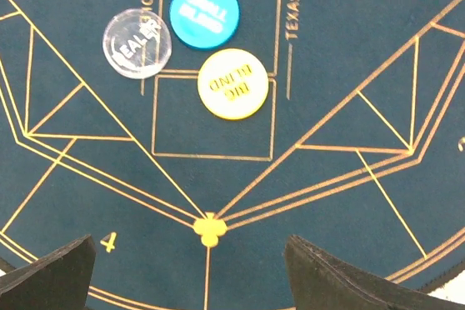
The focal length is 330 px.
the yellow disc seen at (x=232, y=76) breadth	5.2 cm
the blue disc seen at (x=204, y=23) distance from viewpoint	23.8 cm
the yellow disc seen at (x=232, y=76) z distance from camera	23.7 cm
